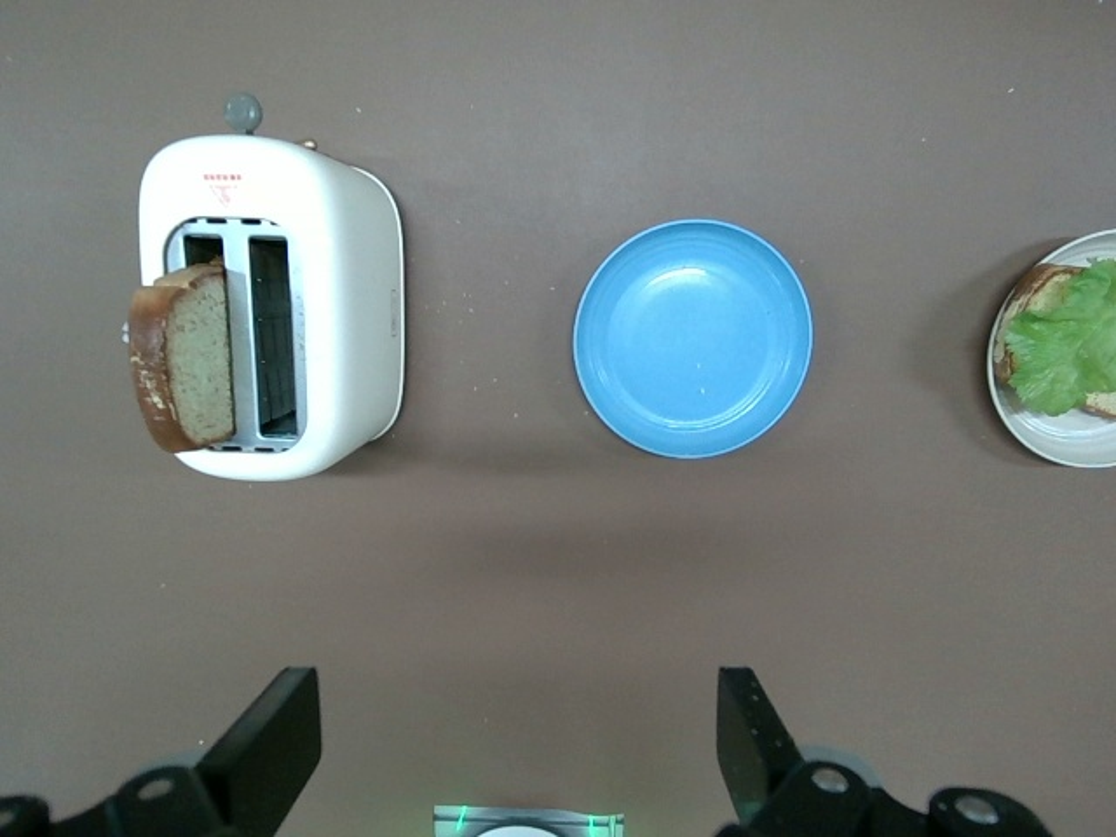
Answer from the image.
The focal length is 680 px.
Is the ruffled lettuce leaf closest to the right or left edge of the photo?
right
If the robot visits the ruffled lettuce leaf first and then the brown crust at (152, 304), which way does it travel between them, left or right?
left
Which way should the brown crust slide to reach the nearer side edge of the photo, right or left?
left
